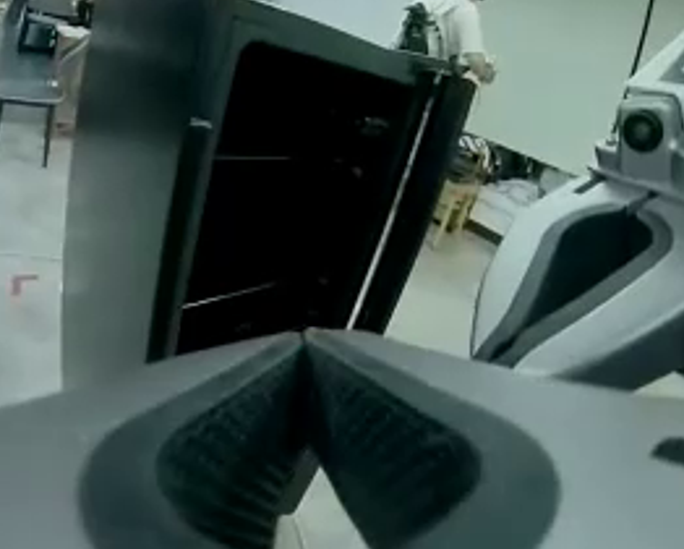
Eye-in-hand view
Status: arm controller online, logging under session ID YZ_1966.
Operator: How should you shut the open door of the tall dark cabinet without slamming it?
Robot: Push it slowly and gently
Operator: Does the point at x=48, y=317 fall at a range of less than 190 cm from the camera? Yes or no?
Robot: yes
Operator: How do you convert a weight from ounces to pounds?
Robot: Divide the number of ounces by 16.
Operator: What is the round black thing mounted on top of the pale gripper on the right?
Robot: A camera lens
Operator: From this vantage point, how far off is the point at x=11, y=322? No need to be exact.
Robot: about 107 cm
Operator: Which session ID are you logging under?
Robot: YZ_1966
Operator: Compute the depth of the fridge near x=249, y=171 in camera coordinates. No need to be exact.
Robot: about 50 cm
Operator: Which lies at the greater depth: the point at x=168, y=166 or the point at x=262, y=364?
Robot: the point at x=168, y=166
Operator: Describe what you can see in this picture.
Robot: My gripper's jaws are in front of a dark, fridge-like cabinet with its door open, with another gripper on the right and a person in a white top in the background.
